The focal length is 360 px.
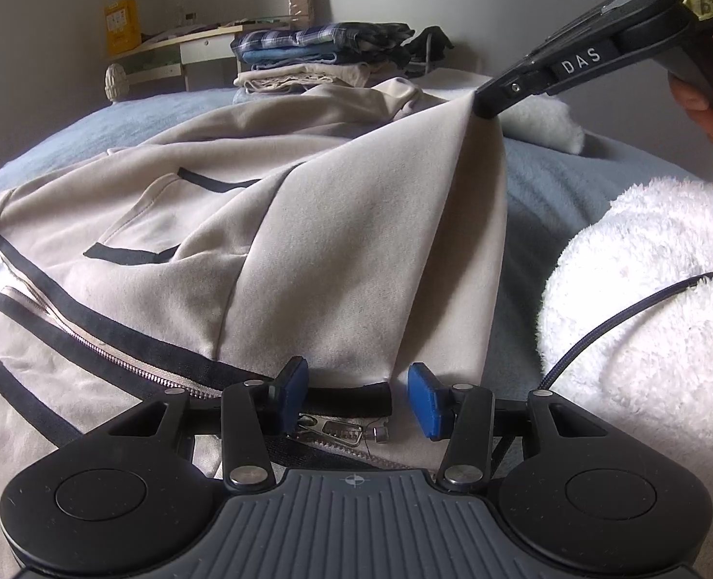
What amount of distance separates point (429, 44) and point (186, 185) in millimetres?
1325

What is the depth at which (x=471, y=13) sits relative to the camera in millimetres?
1138

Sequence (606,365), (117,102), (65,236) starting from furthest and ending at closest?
(117,102), (65,236), (606,365)

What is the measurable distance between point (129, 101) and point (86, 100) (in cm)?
77.7

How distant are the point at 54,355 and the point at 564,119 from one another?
0.597m

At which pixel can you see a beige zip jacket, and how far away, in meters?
[306, 238], 0.161 meters

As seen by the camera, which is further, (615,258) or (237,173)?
(237,173)

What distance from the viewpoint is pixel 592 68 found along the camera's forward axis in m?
0.099

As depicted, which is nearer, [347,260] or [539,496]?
[539,496]

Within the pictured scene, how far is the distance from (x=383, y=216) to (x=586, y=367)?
4.70 inches

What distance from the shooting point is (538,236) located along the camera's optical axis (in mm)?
275

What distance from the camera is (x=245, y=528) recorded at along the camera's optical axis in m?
0.046

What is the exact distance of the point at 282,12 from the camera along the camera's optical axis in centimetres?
131.9

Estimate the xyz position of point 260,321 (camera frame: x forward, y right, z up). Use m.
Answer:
(0.153, -0.042, -0.014)

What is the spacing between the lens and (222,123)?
31.4 centimetres

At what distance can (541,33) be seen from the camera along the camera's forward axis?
1080 millimetres

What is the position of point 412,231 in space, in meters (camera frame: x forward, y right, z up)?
(0.159, 0.025, 0.026)

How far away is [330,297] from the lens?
0.157 metres
